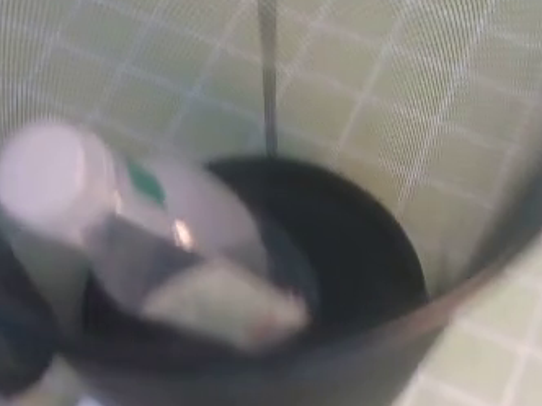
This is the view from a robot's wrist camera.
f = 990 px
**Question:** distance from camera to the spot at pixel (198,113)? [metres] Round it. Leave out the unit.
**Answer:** 0.61

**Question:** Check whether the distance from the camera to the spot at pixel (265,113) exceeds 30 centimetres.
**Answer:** Yes.

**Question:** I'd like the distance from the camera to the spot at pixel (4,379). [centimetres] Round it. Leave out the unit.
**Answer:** 48

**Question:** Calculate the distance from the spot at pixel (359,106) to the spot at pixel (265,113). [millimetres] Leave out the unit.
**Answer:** 63

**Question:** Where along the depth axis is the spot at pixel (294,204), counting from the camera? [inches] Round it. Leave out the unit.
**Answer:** 21

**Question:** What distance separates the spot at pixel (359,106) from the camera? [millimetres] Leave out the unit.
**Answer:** 572

